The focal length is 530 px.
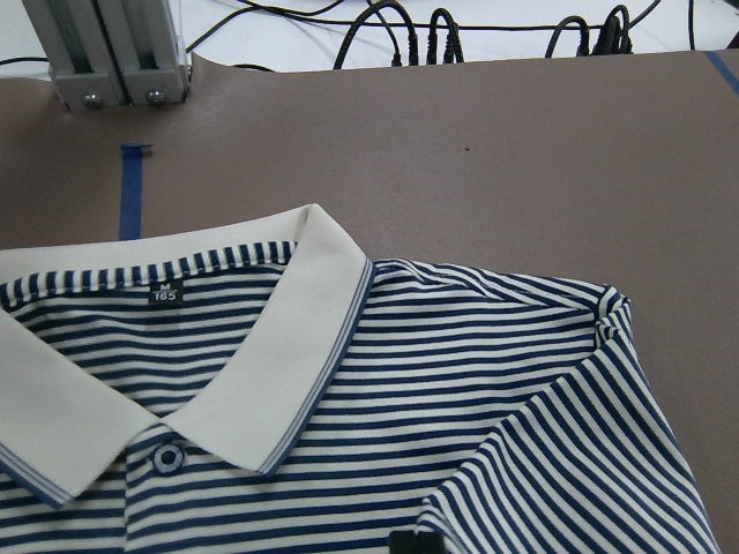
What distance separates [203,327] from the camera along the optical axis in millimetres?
236

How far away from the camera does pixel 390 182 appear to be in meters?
0.295

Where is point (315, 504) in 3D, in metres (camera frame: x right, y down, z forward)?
(-0.021, 0.086, 0.200)

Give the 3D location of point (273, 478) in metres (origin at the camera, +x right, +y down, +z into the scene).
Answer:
(-0.037, 0.078, 0.204)

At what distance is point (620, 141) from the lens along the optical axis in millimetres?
333

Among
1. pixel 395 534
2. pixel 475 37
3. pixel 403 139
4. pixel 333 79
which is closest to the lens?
pixel 395 534

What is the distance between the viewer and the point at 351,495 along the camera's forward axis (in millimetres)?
203

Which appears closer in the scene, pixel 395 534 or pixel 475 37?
pixel 395 534

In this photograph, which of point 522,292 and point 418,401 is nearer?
point 418,401

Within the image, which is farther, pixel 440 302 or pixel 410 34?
pixel 410 34

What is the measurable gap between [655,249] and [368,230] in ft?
0.509

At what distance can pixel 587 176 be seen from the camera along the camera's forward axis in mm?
313

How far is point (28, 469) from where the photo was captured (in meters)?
0.190

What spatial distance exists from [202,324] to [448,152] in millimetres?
169

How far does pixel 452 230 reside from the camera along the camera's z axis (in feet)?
0.924

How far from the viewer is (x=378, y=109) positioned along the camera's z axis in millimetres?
325

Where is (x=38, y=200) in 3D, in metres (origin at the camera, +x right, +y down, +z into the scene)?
(-0.165, -0.037, 0.265)

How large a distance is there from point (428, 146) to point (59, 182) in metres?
0.199

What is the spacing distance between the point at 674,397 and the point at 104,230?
0.916 ft

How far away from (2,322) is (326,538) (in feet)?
0.504

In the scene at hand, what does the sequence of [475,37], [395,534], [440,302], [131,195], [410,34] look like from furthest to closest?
[475,37]
[410,34]
[131,195]
[440,302]
[395,534]

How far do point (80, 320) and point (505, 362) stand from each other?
0.604 ft

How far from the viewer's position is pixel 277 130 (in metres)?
0.306
